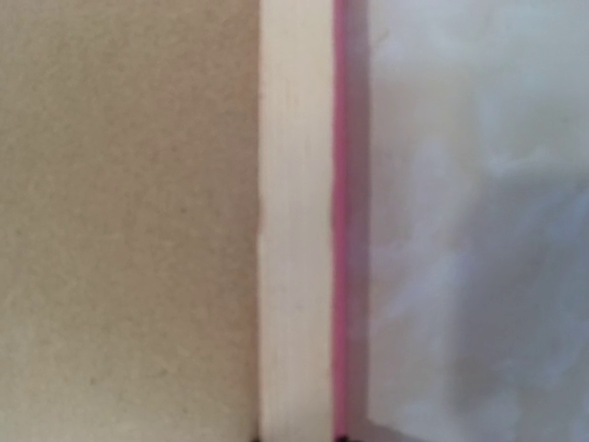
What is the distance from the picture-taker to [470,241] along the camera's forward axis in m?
0.091

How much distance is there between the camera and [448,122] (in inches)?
3.58

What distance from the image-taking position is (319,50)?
0.094 meters

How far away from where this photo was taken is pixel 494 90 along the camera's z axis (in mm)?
89

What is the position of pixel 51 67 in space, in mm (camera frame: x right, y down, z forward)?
(-58, -37, 104)

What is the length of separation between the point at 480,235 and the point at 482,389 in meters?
0.032

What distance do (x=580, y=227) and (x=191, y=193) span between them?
0.081 m

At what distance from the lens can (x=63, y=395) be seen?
0.340 ft

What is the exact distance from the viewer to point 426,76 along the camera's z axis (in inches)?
3.61

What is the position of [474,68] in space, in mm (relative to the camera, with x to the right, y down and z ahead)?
(38, -31, 90)

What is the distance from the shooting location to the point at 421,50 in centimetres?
9.2

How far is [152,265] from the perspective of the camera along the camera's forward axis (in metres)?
0.101

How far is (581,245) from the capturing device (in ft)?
0.281

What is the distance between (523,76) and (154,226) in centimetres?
8.5

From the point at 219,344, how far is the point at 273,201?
0.033m

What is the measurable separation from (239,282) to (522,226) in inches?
2.33

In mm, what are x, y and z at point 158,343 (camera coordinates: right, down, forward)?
(-29, 27, 101)

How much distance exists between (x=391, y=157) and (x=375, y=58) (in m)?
0.021
